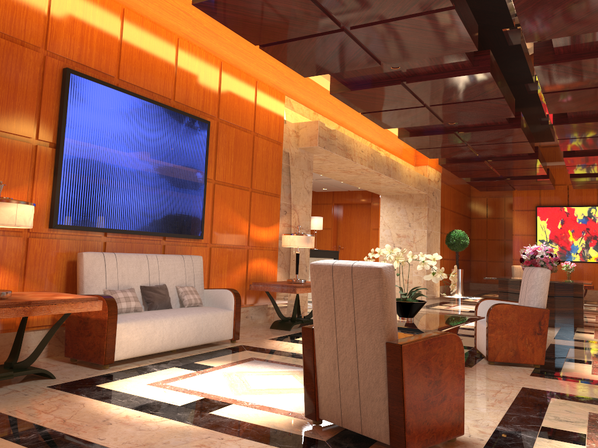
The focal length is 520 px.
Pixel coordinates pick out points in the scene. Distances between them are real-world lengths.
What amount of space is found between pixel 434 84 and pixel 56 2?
4.48m

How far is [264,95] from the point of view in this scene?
753 centimetres

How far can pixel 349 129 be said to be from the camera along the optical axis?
400 inches

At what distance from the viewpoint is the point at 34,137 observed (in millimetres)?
4453

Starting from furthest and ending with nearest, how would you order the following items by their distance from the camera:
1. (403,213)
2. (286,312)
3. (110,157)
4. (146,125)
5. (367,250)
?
1. (367,250)
2. (403,213)
3. (286,312)
4. (146,125)
5. (110,157)

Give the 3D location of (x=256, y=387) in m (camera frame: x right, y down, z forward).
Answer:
(-0.31, 1.36, 3.82)

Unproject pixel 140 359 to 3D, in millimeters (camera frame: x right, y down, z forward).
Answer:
(-1424, 1400, 4648)

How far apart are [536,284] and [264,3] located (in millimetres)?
3769

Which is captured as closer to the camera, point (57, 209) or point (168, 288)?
point (57, 209)

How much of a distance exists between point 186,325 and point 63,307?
147 cm

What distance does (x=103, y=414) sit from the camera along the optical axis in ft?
10.0

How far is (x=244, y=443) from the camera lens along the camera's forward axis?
268 cm

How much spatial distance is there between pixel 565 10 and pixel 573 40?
0.98 m

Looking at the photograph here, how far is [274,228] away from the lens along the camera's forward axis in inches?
303

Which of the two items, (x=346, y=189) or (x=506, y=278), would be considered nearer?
(x=506, y=278)

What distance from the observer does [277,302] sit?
25.6 ft

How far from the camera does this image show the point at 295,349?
5427 millimetres

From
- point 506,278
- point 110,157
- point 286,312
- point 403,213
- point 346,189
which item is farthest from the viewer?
point 346,189

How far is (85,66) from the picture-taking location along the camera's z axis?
491 cm

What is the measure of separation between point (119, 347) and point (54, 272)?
0.94 metres

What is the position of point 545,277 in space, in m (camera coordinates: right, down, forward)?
(2.42, 0.73, 5.08)

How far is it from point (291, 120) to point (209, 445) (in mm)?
6203

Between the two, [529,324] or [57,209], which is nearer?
[57,209]
